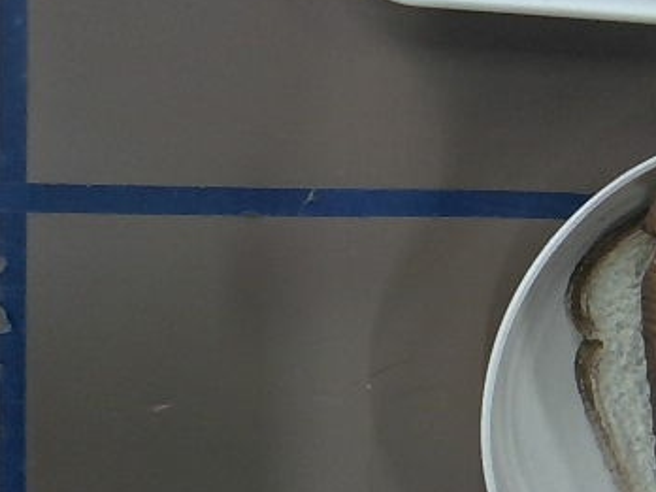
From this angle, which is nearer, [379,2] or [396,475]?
[379,2]

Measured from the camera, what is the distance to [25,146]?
0.254 meters

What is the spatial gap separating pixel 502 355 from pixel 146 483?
0.123m

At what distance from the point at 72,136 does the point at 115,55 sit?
0.027m

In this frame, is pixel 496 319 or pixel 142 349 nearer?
pixel 142 349

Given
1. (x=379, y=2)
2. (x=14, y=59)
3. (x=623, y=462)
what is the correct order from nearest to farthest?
(x=14, y=59) → (x=379, y=2) → (x=623, y=462)

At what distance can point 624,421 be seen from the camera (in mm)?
287

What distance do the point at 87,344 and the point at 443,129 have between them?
0.131m

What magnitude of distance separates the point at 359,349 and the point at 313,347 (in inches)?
0.60

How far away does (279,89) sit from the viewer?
0.268 metres

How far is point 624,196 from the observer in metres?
0.276

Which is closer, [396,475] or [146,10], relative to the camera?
[146,10]

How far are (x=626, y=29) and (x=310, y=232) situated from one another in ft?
0.409

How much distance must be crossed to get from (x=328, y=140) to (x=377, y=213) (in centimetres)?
2.9

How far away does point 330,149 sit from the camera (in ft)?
0.902

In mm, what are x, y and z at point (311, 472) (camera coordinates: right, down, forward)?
(-5, 76, 290)

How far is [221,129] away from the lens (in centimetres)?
26.6

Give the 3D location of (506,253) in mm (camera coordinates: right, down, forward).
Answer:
(60, 3, 294)

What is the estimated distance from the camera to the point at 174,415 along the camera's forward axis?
0.277 m

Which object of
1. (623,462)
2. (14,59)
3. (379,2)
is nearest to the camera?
(14,59)

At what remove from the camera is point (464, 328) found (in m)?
0.295

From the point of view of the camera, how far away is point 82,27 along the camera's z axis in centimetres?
25.3

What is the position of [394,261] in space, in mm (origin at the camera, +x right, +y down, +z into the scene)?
(22, 5, 285)
